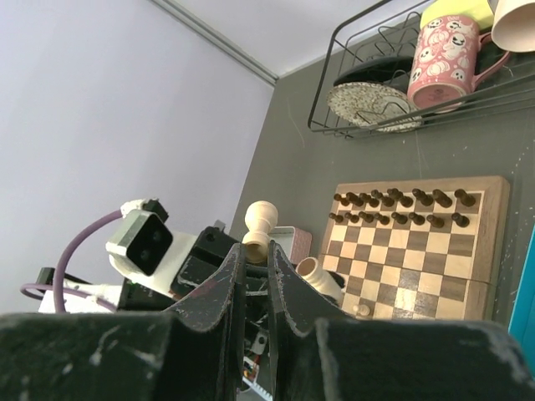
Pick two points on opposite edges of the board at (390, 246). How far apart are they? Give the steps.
Physical size: about 28.7 cm
Edge pixels: (322, 246), (500, 248)
Apparent size = sqrt((500 - 322)^2 + (248 - 246)^2) = 178 px
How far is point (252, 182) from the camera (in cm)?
96.9
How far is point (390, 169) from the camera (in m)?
0.596
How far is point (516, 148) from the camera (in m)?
0.444
